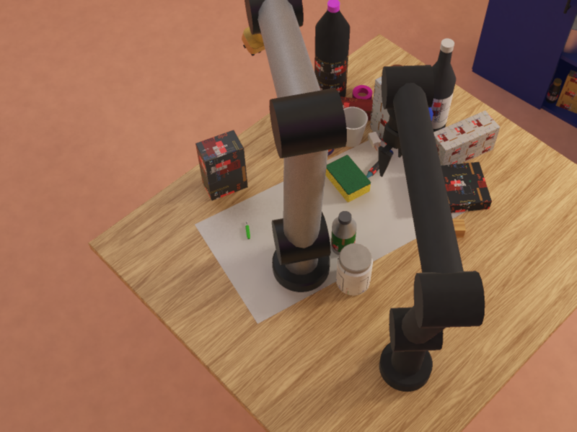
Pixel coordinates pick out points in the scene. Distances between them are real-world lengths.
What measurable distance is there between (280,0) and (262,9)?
43 millimetres

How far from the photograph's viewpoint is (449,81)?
6.074ft

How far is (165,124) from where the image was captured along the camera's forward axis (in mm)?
3133

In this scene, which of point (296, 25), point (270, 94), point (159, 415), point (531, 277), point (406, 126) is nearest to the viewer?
point (406, 126)

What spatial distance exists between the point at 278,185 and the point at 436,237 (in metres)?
0.770

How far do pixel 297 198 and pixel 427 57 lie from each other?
2070mm

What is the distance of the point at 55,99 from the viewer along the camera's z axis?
3222 mm

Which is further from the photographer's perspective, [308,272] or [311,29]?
[311,29]

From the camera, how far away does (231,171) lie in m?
1.852

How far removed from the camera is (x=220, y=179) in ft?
6.096

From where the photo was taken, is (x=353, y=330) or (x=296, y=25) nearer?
(x=296, y=25)

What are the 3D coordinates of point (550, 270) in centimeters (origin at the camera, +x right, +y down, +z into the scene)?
(61.0, 12.7, 178.3)

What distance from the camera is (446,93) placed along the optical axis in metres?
1.871

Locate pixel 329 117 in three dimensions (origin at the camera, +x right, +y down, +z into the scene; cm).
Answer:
(6.6, -16.0, 124.3)

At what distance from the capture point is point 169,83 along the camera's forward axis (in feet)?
10.704

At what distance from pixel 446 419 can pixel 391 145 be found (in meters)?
0.588

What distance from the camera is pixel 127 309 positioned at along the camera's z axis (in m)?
2.659
